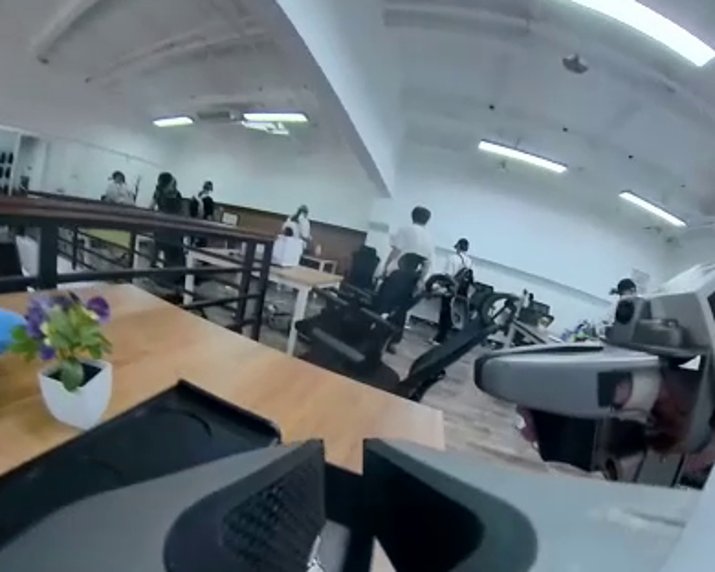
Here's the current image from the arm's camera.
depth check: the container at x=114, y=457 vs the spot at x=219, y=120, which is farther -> The spot at x=219, y=120.
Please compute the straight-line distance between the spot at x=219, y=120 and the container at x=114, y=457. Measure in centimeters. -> Approximately 544.4 centimeters.
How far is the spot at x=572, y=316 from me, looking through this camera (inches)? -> Approximately 152.5 inches.
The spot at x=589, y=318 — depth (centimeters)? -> Approximately 378.8 centimeters.
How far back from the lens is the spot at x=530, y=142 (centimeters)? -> Approximately 348.8 centimeters.
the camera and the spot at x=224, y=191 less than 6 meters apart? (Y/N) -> Y.
